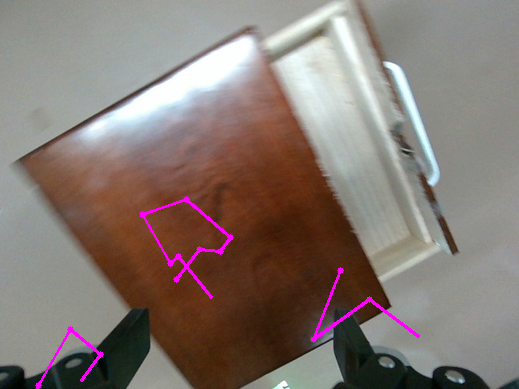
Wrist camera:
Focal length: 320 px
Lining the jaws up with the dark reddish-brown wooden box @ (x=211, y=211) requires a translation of 4 centimetres left and 3 centimetres up.
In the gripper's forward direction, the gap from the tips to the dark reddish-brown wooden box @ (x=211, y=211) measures 16 centimetres.
